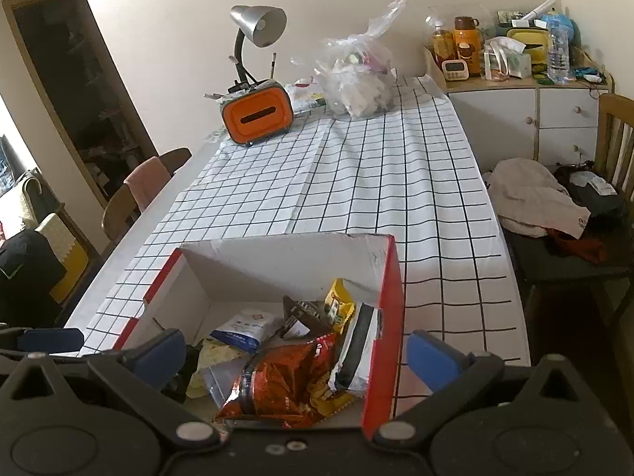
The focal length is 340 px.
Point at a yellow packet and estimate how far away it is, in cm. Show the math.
Pixel: (339, 304)
Edges: (326, 312), (352, 299)
Size in the image = √((352 − 326)² + (312 − 299)²) = 29 px
True size ≈ 3.3 cm
Distance = focal length × true size ÷ size in the image = 340 × 3.3 ÷ 29 = 38.7 cm
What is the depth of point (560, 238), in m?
0.70
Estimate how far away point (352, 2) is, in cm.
96.4
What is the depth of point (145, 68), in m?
1.25
